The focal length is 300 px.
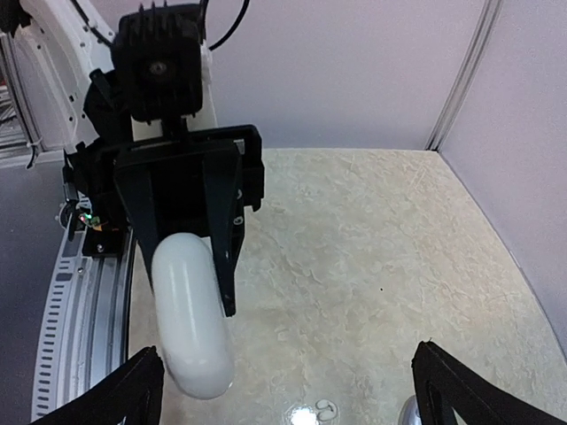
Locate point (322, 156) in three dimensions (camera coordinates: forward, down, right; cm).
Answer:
(63.5, -11.8, 8.0)

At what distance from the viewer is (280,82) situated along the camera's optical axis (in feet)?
1.903

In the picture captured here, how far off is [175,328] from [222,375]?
0.88 inches

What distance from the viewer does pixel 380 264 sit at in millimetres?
461

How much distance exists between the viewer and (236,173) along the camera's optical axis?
0.489ft

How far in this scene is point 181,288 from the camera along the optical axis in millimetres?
99

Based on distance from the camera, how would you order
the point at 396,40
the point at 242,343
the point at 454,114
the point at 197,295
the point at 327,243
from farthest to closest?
the point at 454,114, the point at 396,40, the point at 327,243, the point at 242,343, the point at 197,295

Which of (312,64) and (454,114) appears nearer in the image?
(312,64)

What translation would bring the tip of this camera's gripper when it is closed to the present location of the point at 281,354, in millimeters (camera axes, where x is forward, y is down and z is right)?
(253, 124, -5)

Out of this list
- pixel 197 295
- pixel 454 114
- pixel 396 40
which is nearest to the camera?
pixel 197 295

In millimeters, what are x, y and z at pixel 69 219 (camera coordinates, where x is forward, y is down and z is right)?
(428, 13, -368)

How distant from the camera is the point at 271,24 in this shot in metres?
0.483

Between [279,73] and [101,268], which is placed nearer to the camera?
[101,268]

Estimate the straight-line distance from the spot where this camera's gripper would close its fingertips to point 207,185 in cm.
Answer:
9.2

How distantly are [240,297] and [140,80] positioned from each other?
33.3 centimetres

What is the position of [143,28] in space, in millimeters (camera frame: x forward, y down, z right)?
(88, -67, -52)

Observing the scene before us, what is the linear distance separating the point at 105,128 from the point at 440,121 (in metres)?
0.776

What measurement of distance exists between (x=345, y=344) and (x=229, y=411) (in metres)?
0.168

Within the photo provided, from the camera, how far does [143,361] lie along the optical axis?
81 mm

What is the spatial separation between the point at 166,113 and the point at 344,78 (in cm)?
55.7

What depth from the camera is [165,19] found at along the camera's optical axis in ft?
0.297

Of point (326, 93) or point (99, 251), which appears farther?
point (326, 93)

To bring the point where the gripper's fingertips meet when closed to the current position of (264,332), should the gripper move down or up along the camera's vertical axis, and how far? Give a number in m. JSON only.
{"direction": "down", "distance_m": 0.101}

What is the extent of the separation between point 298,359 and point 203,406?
129 mm

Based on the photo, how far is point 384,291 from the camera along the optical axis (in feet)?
1.398

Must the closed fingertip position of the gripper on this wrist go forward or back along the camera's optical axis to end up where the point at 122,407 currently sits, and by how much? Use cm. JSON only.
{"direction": "back", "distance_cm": 2.9}

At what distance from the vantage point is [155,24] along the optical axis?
89 mm
